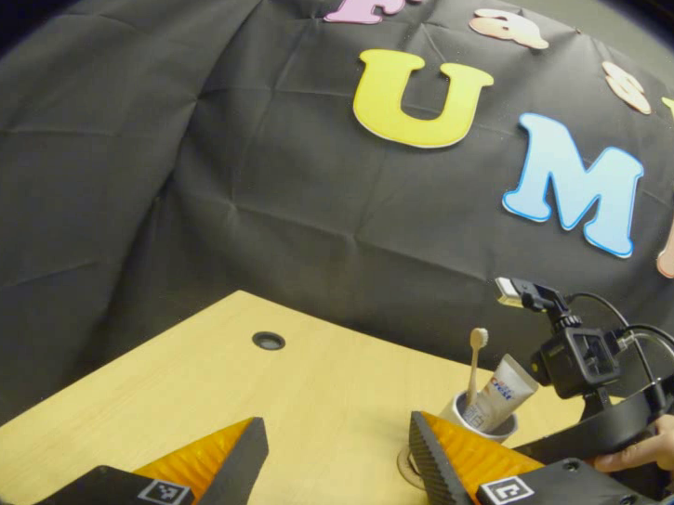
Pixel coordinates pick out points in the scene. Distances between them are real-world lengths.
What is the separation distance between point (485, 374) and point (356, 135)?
690 millimetres

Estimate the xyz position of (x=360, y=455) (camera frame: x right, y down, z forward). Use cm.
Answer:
(2.9, 27.3, 27.7)

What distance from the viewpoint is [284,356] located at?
0.473 m

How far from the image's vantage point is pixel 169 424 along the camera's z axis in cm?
24.9

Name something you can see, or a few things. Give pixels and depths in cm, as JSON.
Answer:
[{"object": "round coaster", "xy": [404, 463], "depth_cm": 26.7}, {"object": "wooden desk", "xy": [311, 408], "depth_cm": 35.1}, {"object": "cup", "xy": [484, 420], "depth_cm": 24.3}]

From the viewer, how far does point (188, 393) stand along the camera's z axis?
31.5cm

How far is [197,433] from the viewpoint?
25.0cm

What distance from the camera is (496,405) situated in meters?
0.239

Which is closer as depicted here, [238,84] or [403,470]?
[403,470]

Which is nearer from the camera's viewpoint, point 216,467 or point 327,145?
point 216,467

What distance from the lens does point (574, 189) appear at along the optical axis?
0.536 m

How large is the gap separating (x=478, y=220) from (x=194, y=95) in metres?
0.898

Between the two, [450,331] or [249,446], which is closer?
[249,446]

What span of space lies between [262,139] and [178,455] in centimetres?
77.9

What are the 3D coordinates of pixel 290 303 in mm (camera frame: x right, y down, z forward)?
(-118, 144, 736)

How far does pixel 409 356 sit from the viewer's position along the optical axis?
1.879 ft

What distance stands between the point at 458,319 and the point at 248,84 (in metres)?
0.921

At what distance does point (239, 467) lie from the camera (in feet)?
0.285
